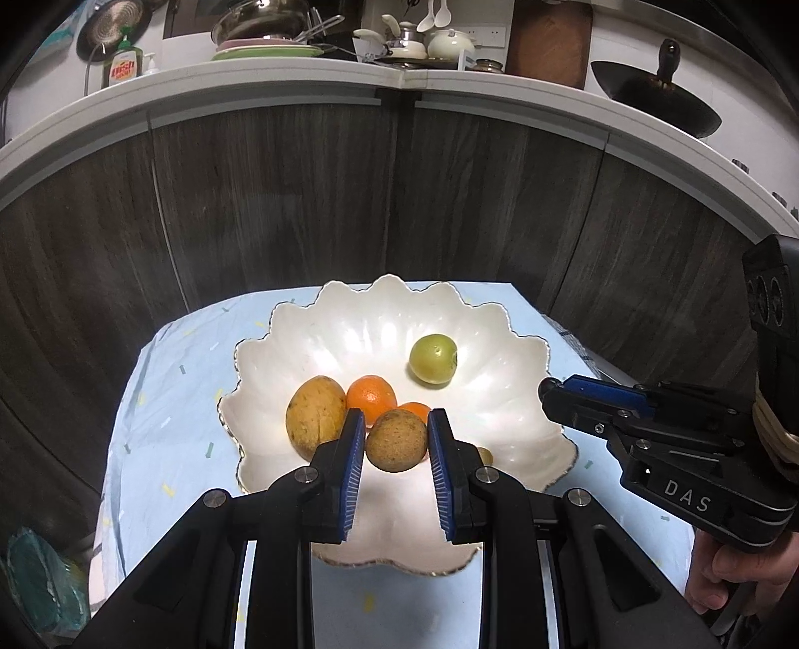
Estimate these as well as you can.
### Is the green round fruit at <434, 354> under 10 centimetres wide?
Yes

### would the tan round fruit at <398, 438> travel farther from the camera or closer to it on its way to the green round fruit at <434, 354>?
Farther

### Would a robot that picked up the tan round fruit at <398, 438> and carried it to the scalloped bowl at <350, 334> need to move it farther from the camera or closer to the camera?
Farther

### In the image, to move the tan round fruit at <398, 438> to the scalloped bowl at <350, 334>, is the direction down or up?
Up

